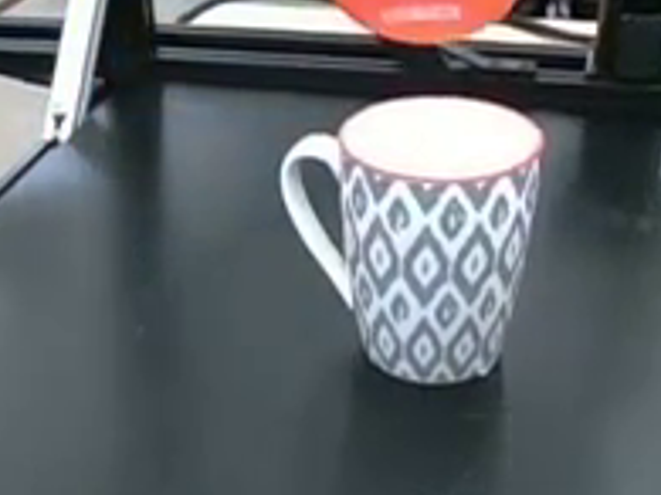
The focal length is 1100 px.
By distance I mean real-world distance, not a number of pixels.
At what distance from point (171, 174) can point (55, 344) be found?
18.5 centimetres

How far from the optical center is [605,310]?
528 mm

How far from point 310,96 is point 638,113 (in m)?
0.221

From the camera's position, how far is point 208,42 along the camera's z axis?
0.818m

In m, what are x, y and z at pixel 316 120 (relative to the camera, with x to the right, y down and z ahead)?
(-0.010, -0.083, 0.736)

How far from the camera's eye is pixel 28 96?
3.015 meters

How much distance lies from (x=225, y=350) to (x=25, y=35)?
0.421m

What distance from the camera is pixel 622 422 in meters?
0.453

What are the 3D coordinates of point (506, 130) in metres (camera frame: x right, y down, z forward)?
(0.073, -0.048, 0.466)

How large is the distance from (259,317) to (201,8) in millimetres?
429

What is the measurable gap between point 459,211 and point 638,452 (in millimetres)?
121

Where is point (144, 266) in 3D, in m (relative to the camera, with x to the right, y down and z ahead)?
(-0.099, 0.011, 0.572)

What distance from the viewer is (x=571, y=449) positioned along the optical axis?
439 mm

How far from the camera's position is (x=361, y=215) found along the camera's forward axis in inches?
17.36

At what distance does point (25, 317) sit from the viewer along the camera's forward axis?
1.745 feet

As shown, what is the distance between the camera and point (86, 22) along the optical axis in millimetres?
737

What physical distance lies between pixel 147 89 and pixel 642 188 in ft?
1.171

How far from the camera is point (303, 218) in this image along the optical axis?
461mm
